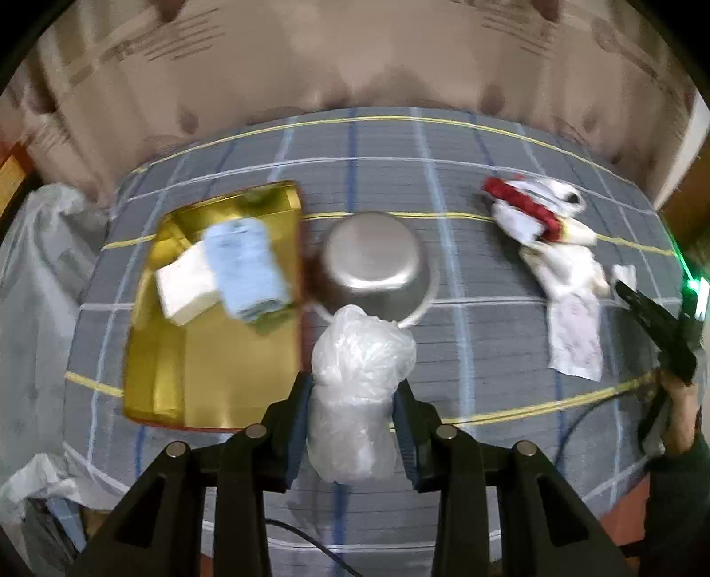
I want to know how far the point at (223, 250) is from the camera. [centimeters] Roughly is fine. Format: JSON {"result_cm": 24}
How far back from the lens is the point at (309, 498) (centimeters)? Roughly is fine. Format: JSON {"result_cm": 18}
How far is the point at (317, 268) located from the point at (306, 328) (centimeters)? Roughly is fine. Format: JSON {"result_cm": 5}
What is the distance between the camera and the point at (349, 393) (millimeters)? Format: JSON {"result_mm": 101}
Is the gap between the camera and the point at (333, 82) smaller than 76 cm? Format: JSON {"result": true}
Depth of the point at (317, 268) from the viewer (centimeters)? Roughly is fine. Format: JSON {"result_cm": 23}
